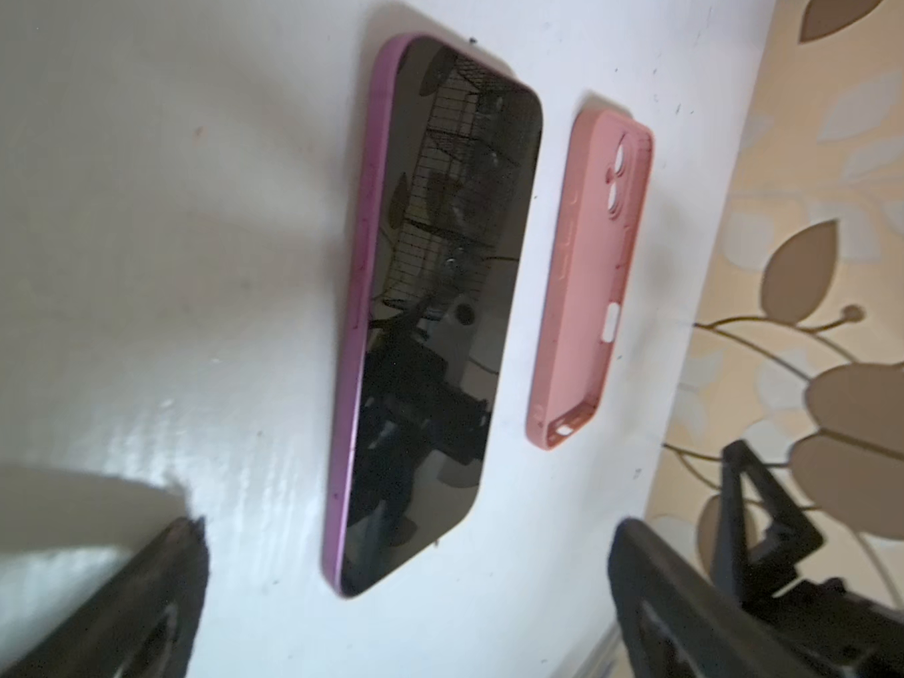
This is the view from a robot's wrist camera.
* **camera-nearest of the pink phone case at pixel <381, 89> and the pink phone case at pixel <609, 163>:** The pink phone case at pixel <381, 89>.
